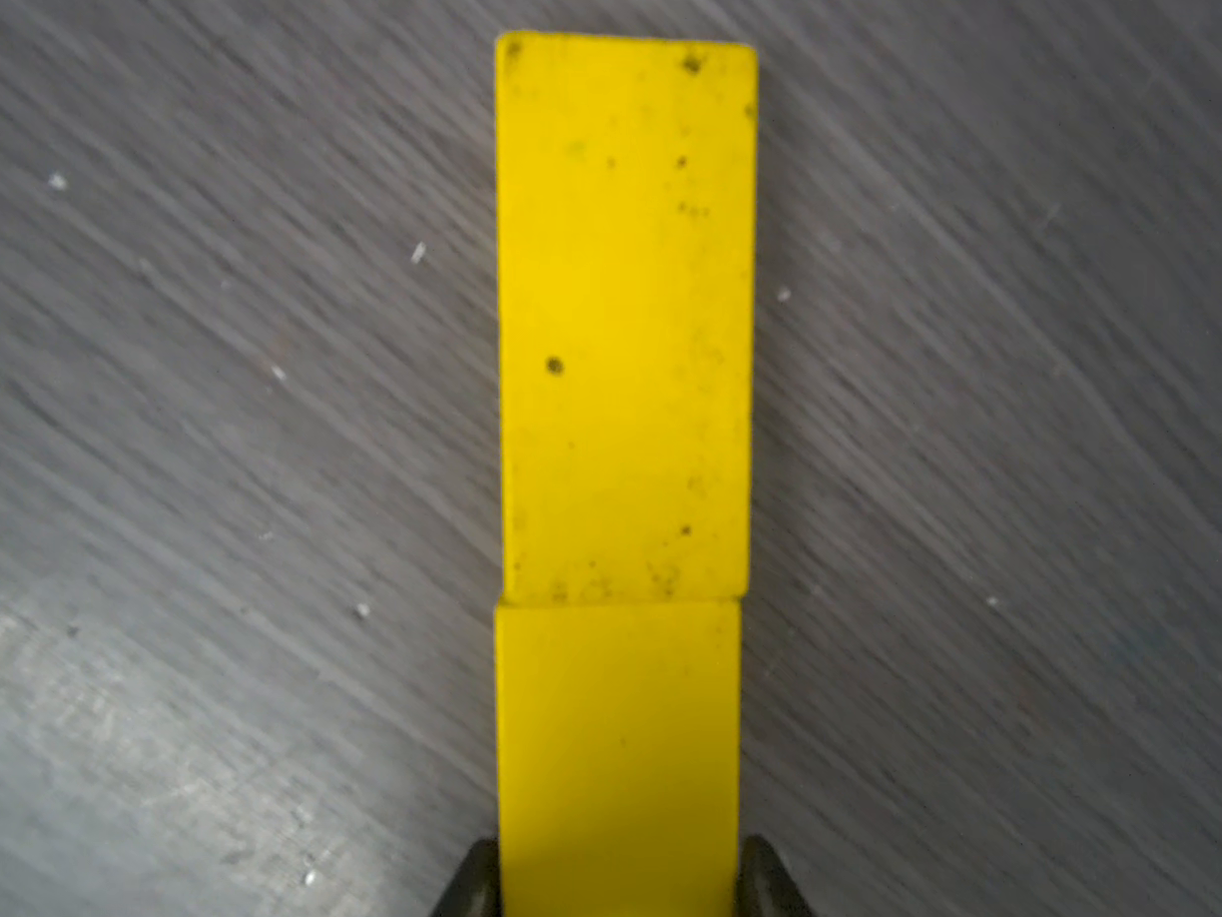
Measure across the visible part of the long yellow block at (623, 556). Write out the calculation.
Real size ≈ 2.9 cm
Endpoints: (504, 556), (747, 556)
Size in pixels = 747 − 504 = 243 px
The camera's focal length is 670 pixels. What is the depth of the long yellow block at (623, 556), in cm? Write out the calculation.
Distance = focal length × real size / size in pixels = 670 × 2.9 / 243 = 8.0 cm
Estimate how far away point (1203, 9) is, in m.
0.097
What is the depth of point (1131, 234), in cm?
9.8
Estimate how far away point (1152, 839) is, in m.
0.106
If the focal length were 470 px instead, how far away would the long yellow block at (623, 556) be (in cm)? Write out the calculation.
Distance = focal length × real size / size in pixels = 470 × 2.9 / 243 = 5.6 cm
